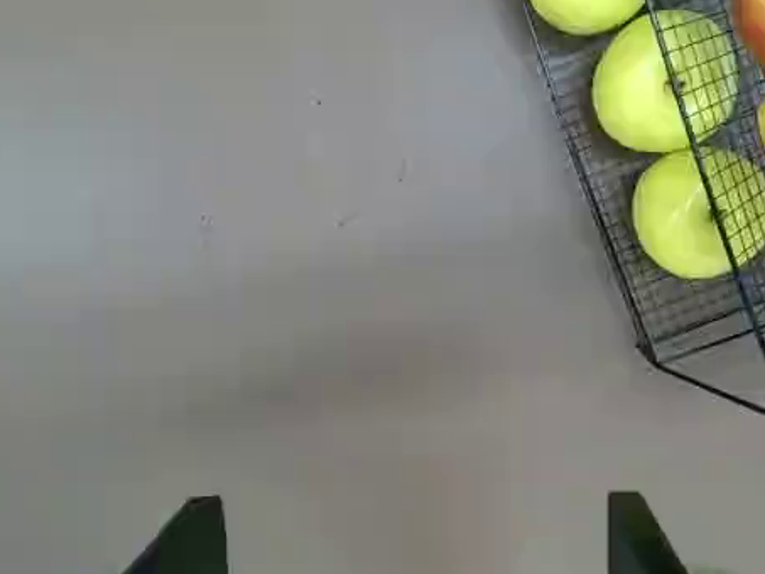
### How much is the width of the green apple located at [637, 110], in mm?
About 107 mm

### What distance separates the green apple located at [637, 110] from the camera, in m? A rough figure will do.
About 0.50 m

